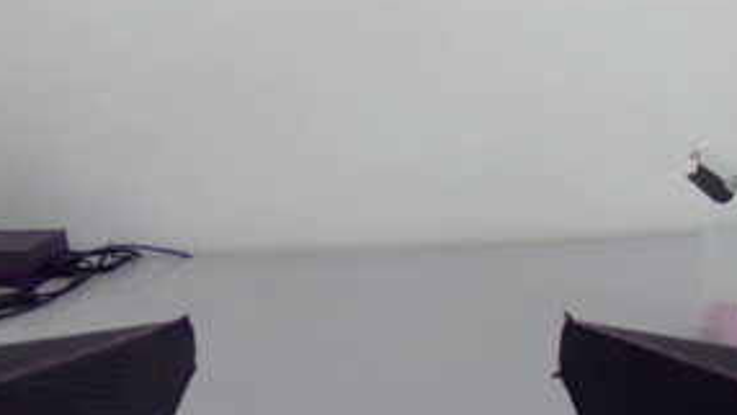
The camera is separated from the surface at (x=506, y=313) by 0.579 m.
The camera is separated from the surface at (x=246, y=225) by 0.821 m.
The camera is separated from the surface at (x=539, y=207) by 0.790 m.
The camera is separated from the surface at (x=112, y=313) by 0.626 m.
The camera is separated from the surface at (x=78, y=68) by 0.781 m.
